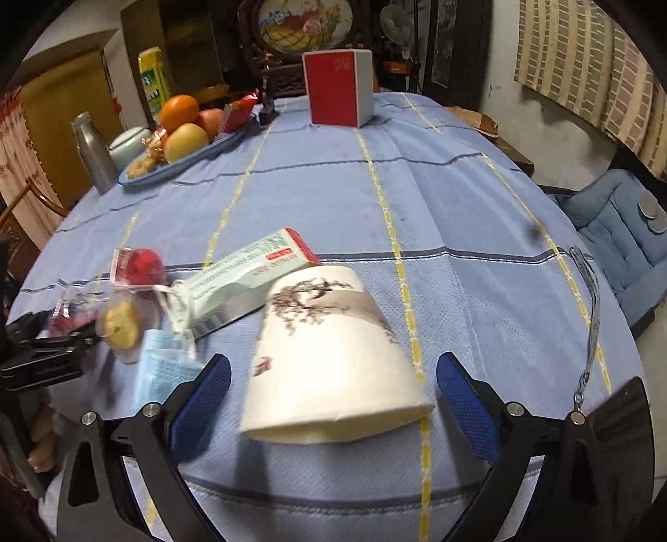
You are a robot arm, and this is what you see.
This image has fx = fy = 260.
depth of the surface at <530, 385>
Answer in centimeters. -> I'd say 11.3 cm.
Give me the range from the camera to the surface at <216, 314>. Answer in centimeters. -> Depth: 15.0 cm.
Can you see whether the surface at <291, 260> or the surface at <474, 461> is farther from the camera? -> I'd go with the surface at <291, 260>.
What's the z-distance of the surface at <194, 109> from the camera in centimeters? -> I'd say 31.4 cm.
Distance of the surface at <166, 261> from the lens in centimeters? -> Maybe 20.3 cm.
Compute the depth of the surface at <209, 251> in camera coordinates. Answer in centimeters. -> Roughly 20.5 cm from the viewpoint.
